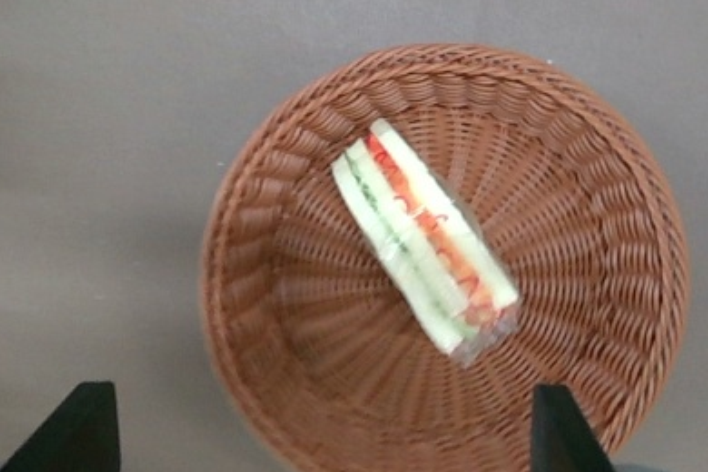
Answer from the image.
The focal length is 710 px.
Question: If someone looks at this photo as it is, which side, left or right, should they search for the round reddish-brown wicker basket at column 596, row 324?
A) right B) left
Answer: A

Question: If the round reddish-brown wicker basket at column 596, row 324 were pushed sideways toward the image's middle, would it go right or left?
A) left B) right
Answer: A

